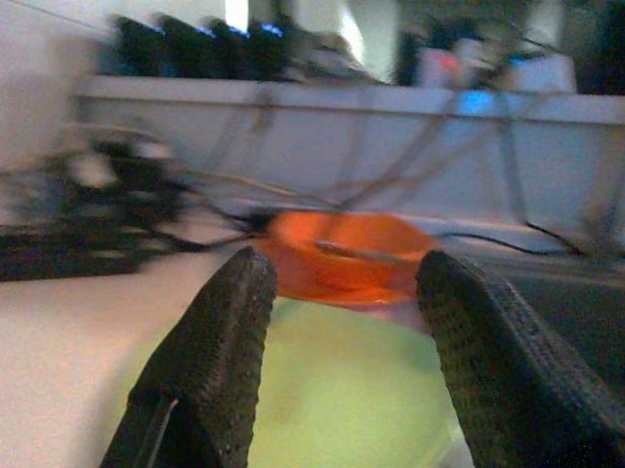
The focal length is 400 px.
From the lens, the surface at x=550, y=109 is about 21.0 in away.
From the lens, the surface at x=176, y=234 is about 23.3 in away.
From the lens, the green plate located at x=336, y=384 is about 11.2 in away.
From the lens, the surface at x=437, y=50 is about 23.6 in away.
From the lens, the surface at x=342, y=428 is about 9.7 in away.
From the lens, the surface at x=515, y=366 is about 2.4 in away.
